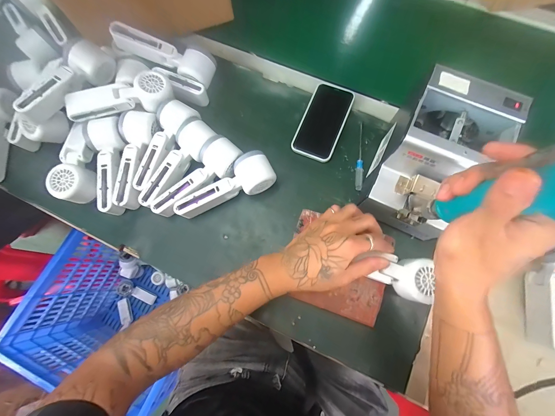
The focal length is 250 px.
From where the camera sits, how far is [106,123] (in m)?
0.41

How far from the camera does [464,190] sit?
22.4cm

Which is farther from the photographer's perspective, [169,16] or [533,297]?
[169,16]

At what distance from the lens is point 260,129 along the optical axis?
46.3 centimetres

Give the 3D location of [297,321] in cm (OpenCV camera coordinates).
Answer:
(3.1, 17.3, 38.2)

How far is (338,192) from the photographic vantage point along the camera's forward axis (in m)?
0.43

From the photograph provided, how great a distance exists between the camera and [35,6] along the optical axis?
1.660 feet

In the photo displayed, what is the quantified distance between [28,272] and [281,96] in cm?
94.3

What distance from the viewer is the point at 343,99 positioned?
17.99 inches

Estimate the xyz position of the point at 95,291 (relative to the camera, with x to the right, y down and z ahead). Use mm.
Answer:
(-703, 324, 971)

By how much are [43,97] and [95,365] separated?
1.270ft

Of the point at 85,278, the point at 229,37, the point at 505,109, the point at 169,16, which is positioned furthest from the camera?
the point at 85,278

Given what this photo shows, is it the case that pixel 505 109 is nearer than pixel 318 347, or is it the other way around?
pixel 505 109

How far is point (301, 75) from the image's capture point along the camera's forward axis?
1.585 feet

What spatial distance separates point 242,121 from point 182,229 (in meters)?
0.23

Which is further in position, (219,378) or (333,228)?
(219,378)

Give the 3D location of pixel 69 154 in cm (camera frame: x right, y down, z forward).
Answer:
(-33.7, -8.7, 40.7)

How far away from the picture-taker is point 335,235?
309mm

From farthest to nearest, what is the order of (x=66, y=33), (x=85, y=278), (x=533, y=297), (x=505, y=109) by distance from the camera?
(x=85, y=278)
(x=66, y=33)
(x=533, y=297)
(x=505, y=109)

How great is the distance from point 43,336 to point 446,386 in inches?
43.73

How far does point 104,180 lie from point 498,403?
22.15 inches

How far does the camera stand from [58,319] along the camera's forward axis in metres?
0.86

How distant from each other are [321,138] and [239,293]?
0.30m
